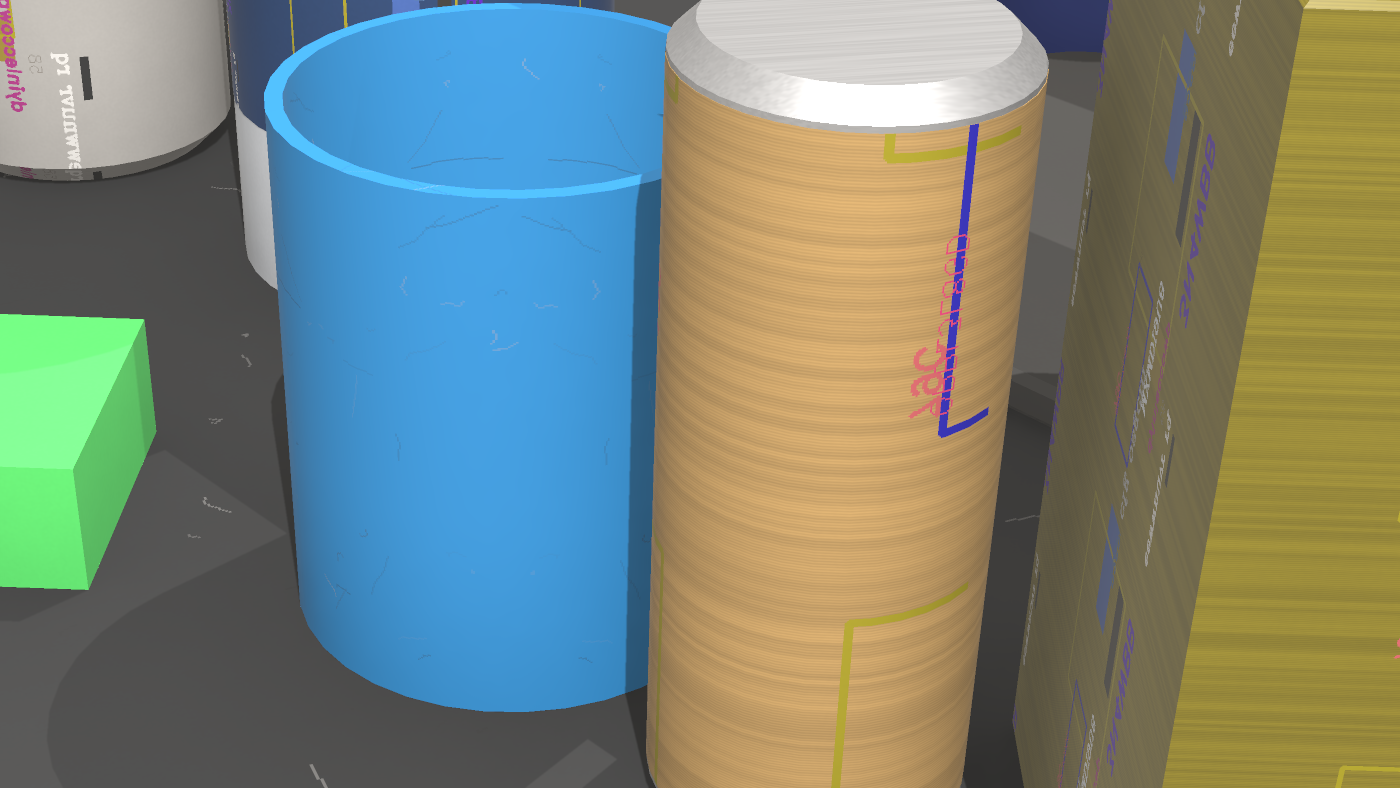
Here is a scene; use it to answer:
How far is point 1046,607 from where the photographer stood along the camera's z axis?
0.36 metres

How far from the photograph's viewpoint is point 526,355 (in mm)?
350

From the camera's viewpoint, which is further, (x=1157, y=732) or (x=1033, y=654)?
(x=1033, y=654)

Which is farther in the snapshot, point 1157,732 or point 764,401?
point 764,401

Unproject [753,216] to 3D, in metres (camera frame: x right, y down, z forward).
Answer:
(0.007, -0.024, 0.297)

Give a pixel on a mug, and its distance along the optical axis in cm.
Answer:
(473, 346), 34.9 cm

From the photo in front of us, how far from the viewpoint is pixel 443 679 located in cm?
38.4

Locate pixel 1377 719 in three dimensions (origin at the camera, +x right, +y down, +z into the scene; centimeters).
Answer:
(8.0, 3.8, 26.4)

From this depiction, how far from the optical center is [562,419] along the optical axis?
1.173ft

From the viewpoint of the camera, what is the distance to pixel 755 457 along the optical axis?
0.32m

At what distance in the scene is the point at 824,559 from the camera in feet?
1.05

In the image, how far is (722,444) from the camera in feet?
1.04

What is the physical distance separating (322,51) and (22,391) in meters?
0.09

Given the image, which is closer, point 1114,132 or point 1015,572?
point 1114,132

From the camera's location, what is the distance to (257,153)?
1.646ft

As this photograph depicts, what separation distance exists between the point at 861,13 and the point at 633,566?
4.44 inches

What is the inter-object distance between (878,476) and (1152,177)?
0.06 metres

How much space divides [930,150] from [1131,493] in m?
0.05
